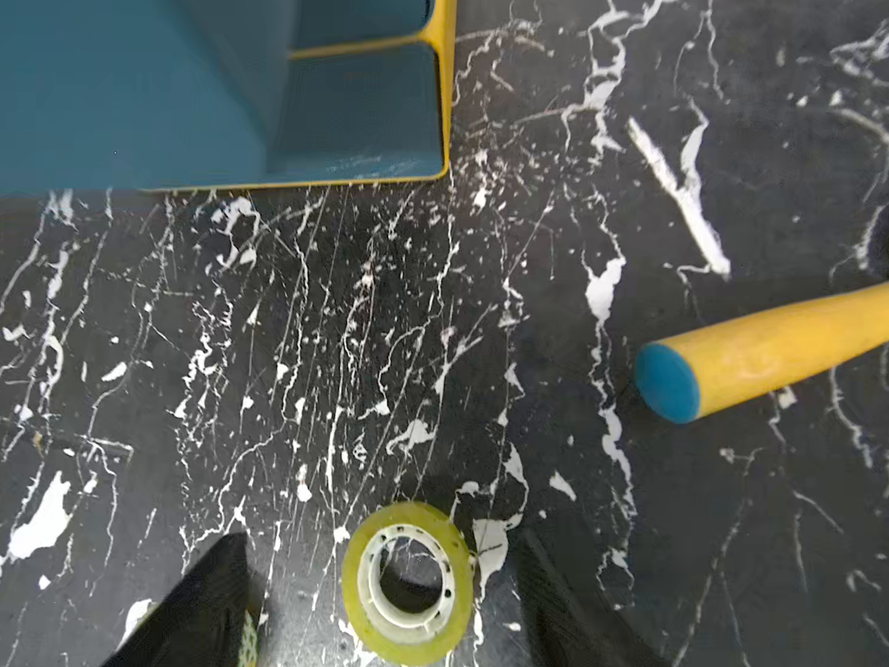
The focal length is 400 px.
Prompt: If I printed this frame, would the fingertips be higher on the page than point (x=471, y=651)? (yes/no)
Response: yes

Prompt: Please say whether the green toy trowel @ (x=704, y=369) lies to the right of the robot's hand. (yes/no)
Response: yes

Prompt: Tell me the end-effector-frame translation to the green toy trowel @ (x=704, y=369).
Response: right 3.8 in, up 0.8 in, forward 1.7 in

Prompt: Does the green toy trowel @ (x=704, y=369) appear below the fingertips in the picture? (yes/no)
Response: no

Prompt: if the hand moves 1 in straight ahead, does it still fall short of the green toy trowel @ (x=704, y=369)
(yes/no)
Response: yes

